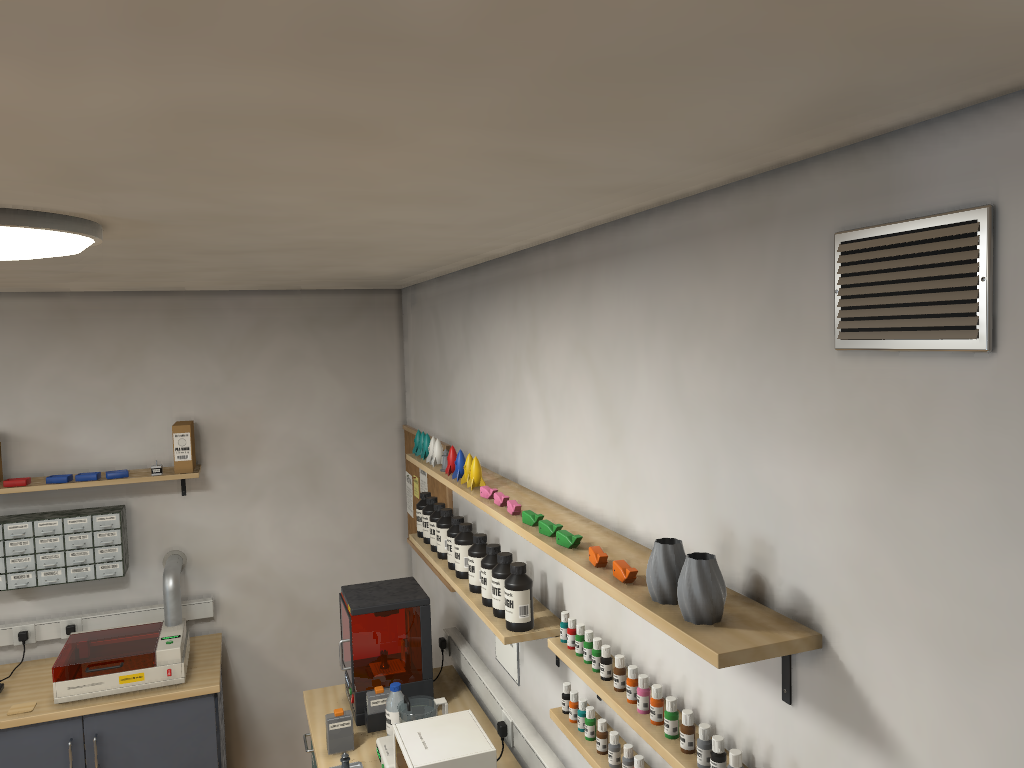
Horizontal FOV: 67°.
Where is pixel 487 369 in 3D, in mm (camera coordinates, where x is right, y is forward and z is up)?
(-83, 2631, 49)

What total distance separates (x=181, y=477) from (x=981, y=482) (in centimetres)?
315.3

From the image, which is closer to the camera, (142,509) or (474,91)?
(474,91)

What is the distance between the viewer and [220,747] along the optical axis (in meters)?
3.151

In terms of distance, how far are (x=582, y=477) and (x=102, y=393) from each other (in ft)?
8.238

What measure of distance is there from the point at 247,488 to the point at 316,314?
2.908ft

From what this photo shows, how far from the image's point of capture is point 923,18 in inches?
24.71

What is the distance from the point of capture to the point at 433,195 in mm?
1349

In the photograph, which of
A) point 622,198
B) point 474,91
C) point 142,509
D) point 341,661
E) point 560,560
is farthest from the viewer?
point 142,509

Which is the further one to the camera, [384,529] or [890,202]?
[384,529]

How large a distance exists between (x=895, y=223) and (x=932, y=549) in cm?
41.0

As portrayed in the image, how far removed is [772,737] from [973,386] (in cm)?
70.1

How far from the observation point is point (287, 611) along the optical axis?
3.778 m

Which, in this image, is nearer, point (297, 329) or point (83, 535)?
point (83, 535)

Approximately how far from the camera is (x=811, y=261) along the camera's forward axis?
1.142 meters

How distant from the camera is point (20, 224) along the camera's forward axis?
1.363 m

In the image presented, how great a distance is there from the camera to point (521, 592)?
79.92 inches

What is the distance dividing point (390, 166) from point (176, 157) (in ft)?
0.922

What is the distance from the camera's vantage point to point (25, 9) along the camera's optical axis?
22.10 inches

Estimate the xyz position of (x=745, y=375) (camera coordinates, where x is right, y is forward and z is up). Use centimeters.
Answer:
(39.0, 130.3, 1.4)

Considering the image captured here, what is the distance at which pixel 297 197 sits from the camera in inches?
52.35

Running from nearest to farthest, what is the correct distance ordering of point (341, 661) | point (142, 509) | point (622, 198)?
point (622, 198)
point (341, 661)
point (142, 509)

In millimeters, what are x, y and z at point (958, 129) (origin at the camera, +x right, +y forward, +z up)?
(517, 903, 295)
